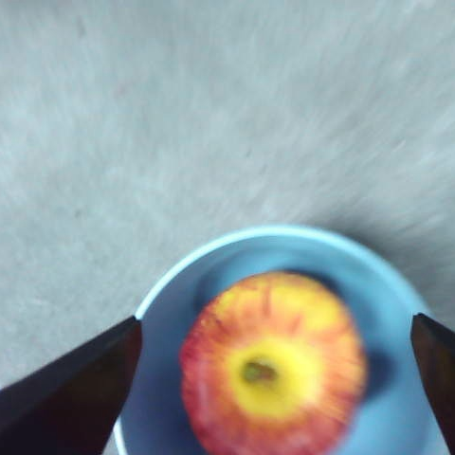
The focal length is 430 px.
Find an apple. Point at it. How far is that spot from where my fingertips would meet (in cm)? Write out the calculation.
Where the fingertips would meet: at (280, 328), depth: about 12.3 cm
Apple: at (272, 357), depth: about 15.0 cm
Forward = object depth - fingertip depth = 15.0 - 12.3 = 2.7 cm
Right of the fingertips: about -0.2 cm
Down from the fingertips: about 1.7 cm
Distance = sqrt(forward^2 + right^2 + down^2) = sqrt(2.7^2 + (-0.2)^2 + 1.7^2) = 3.2 cm
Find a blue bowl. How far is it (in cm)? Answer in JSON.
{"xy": [394, 422], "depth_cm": 17.6}
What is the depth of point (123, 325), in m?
0.115
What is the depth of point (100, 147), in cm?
23.0
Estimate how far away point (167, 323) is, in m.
0.175
